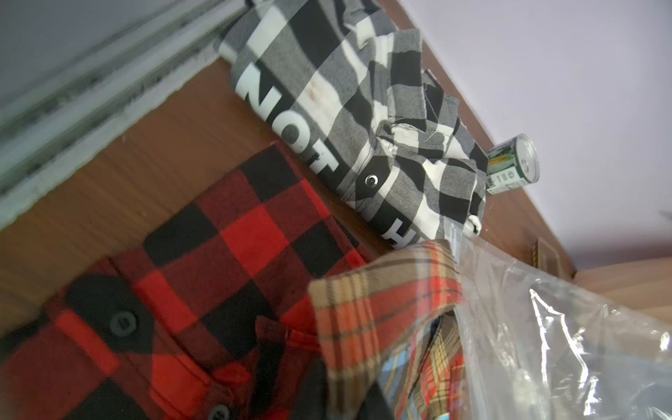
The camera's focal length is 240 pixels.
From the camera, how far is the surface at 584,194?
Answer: 44.2 centimetres
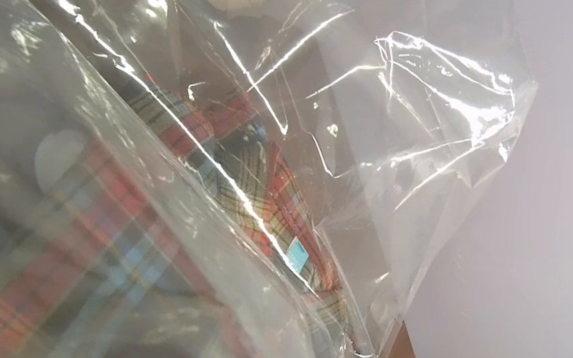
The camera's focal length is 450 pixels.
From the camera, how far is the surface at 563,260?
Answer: 57.2 centimetres
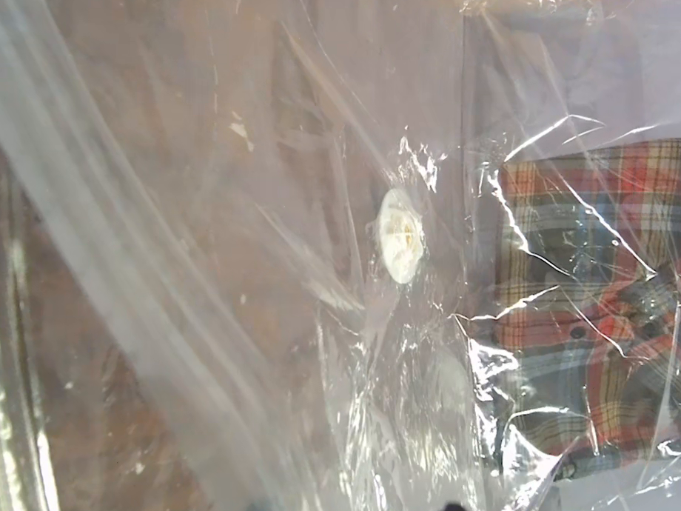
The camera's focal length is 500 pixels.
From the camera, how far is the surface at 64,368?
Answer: 13.2 centimetres
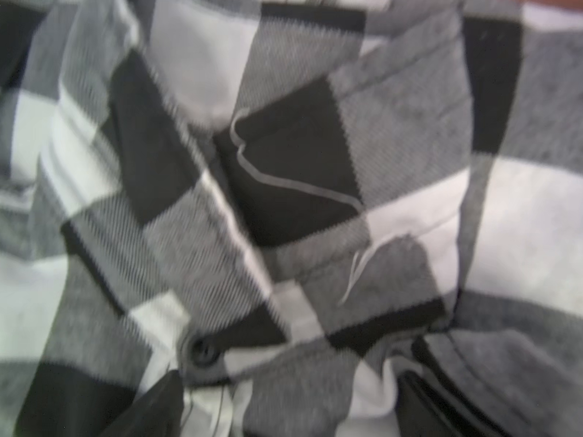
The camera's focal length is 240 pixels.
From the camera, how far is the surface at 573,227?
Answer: 8.1 centimetres
